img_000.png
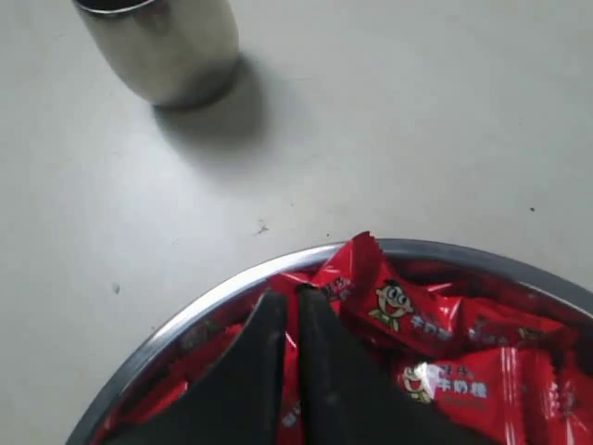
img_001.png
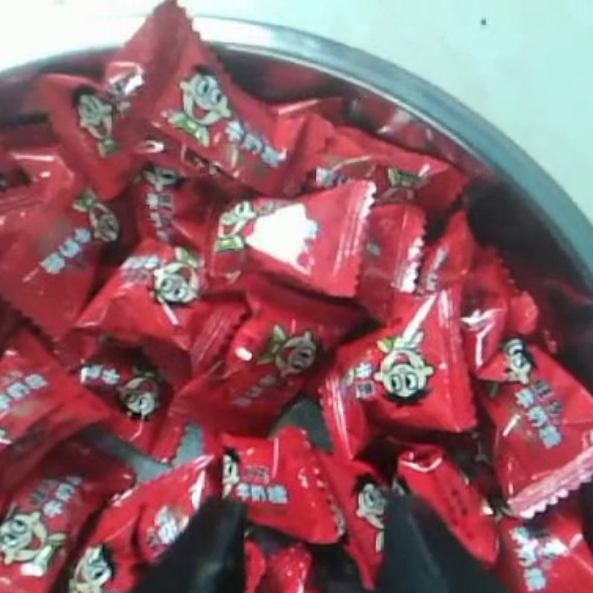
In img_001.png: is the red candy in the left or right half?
Right
